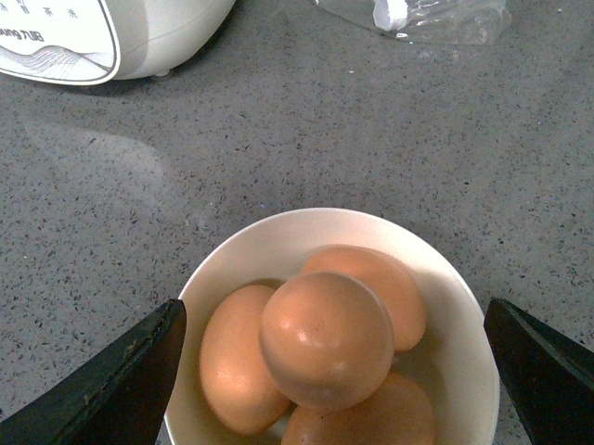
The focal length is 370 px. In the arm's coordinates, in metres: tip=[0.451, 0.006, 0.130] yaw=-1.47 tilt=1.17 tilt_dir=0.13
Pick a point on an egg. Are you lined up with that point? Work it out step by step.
Egg: pixel (327, 343)
Where the gripper would land if lowered straight down: (327, 309)
Gap right in the image ≈ 0.000 m
Gap up in the image ≈ -0.009 m
Image right, in the arm's axes = (cos(yaw), sin(yaw)) = (cos(-1.47), sin(-1.47)) = (0.101, -0.995)
Image up, in the arm's axes = (-sin(yaw), cos(yaw)) = (0.995, 0.101)
Move = gap right × image right + gap up × image up = 0.000 × (0.101, -0.995) + (-0.009) × (0.995, 0.101) = (-0.009, -0.001) m
Goal = tip + move = (0.451, 0.006) + (-0.009, -0.001) = (0.442, 0.005) m
Distance to move = √((-0.009)² + (-0.001)²) = 0.009 m
Lined up (within 0.02 m)? 0.009 < 0.02, so yes
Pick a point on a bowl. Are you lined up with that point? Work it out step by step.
Bowl: pixel (269, 249)
Where the gripper would land if lowered straight down: (327, 309)
Gap right in the image ≈ -0.022 m
Gap up in the image ≈ 0.046 m
Image right, in the arm's axes = (cos(yaw), sin(yaw)) = (cos(-1.47), sin(-1.47)) = (0.101, -0.995)
Image up, in the arm's axes = (-sin(yaw), cos(yaw)) = (0.995, 0.101)
Move = gap right × image right + gap up × image up = -0.022 × (0.101, -0.995) + 0.046 × (0.995, 0.101) = (0.044, 0.027) m
Goal = tip + move = (0.451, 0.006) + (0.044, 0.027) = (0.495, 0.033) m
Distance to move = √(0.044² + 0.027²) = 0.052 m
Lined up (within 0.02 m)? 0.052 ≥ 0.02, so no
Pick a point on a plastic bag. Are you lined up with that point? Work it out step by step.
Plastic bag: pixel (458, 22)
Where the gripper would land if lowered straight down: (327, 309)
Gap right in the image ≈ 0.120 m
Gap up in the image ≈ 0.274 m
Image right, in the arm's axes = (cos(yaw), sin(yaw)) = (cos(-1.47), sin(-1.47)) = (0.101, -0.995)
Image up, in the arm's axes = (-sin(yaw), cos(yaw)) = (0.995, 0.101)
Move = gap right × image right + gap up × image up = 0.120 × (0.101, -0.995) + 0.274 × (0.995, 0.101) = (0.285, -0.092) m
Goal = tip + move = (0.451, 0.006) + (0.285, -0.092) = (0.736, -0.086) m
Distance to move = √(0.285² + (-0.092)²) = 0.299 m
Lined up (within 0.02 m)? 0.299 ≥ 0.02, so no
